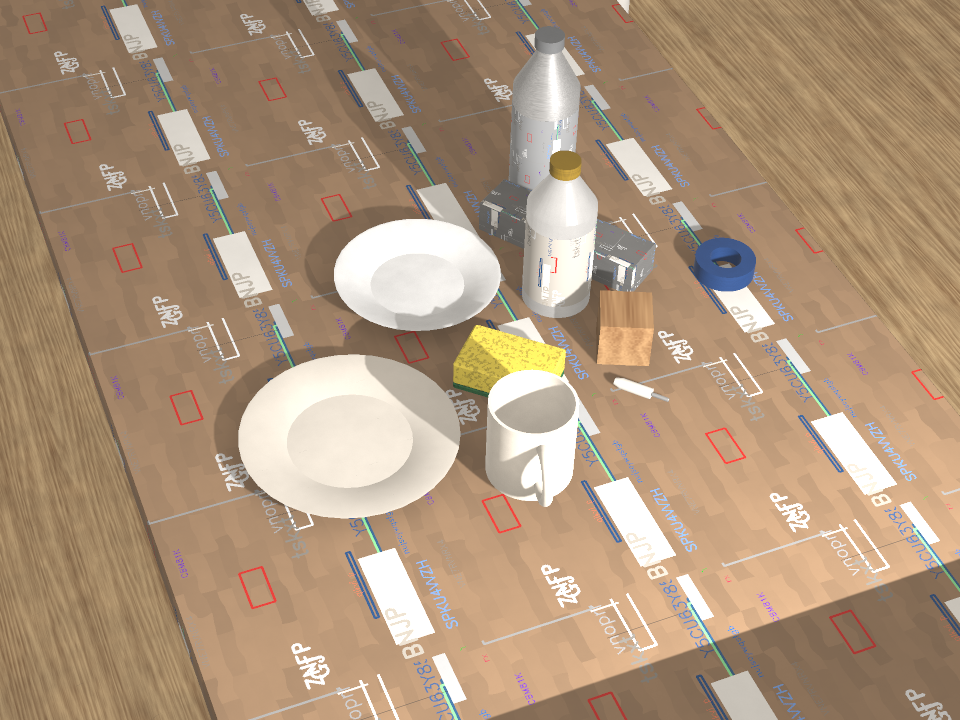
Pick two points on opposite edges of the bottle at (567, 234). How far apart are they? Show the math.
Actual size ≈ 6.6 cm
Opposite edges: (525, 231), (594, 236)
Size in pixels = sqrt((594 - 525)^2 + (236 - 231)^2) = 69 px
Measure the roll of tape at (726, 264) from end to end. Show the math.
Actual size ≈ 6.0 cm
Opposite edges: (695, 260), (754, 268)
Size in pixels = sqrt((754 - 695)^2 + (268 - 260)^2) = 60 px
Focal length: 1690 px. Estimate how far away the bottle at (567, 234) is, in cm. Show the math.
Depth = focal length * actual size / size in pixels = 1690 * 6.6 / 69 = 161.7 cm
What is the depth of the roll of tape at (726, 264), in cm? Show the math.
Depth = focal length * actual size / size in pixels = 1690 * 6.0 / 60 = 169.0 cm
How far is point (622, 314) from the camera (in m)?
1.624
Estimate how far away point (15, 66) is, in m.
1.971
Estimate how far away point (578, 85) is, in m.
1.726
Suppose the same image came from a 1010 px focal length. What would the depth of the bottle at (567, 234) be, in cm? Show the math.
Depth = focal length * actual size / size in pixels = 1010 * 6.6 / 69 = 96.6 cm
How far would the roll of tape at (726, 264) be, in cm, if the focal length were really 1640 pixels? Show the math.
Depth = focal length * actual size / size in pixels = 1640 * 6.0 / 60 = 164.0 cm
